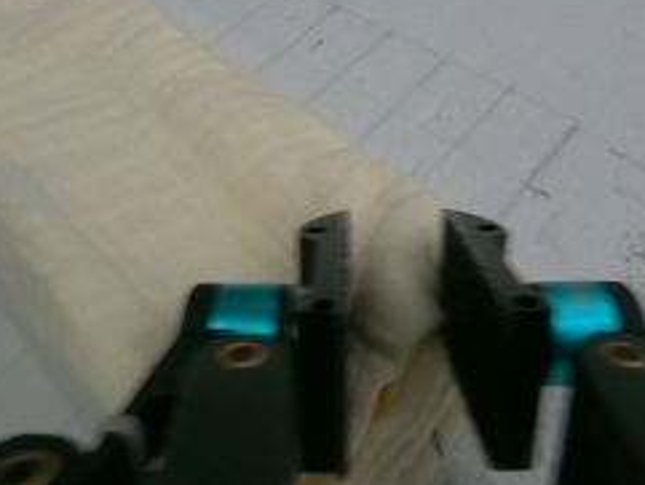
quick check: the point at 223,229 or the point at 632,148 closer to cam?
the point at 223,229

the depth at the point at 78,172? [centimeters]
About 11.9 centimetres from the camera.

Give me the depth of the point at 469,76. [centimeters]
About 15.4 centimetres.

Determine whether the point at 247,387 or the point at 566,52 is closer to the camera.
The point at 247,387, by the look of it.

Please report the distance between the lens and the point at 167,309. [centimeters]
That's 10.1 centimetres.

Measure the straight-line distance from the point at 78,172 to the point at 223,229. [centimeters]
Roughly 3.4 centimetres.

